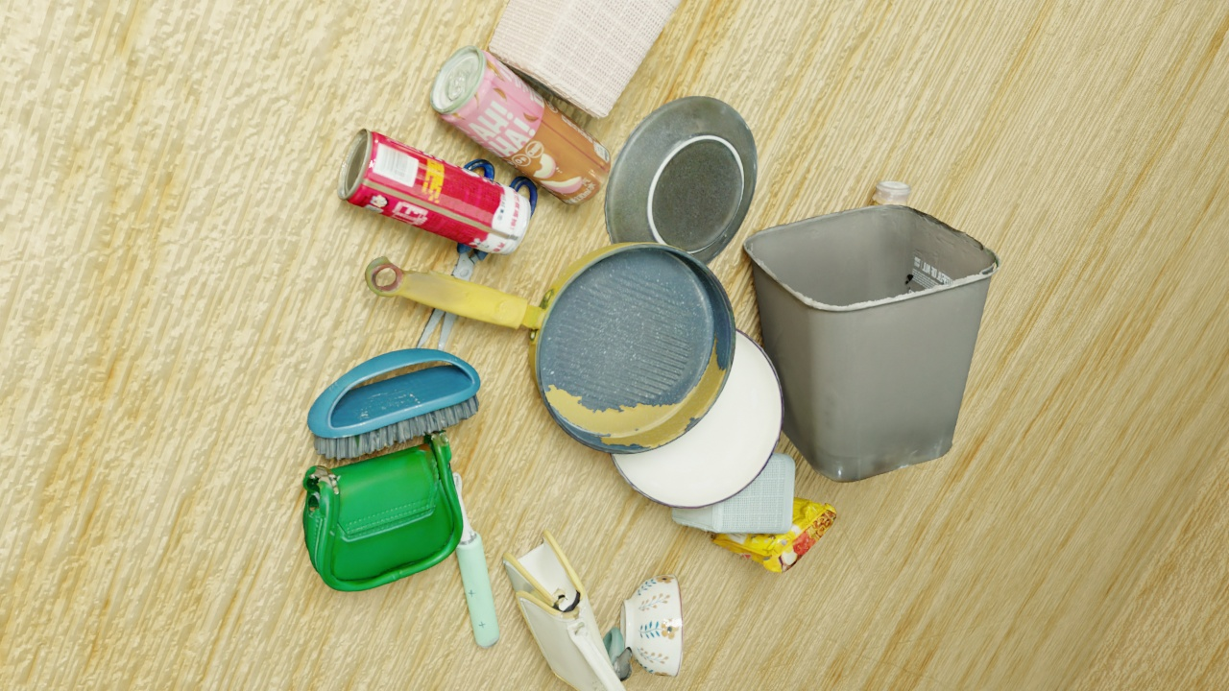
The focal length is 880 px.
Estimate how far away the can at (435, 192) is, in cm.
64.8
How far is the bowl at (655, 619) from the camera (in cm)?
101.3
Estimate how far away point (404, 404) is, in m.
0.681
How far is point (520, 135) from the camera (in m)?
0.647
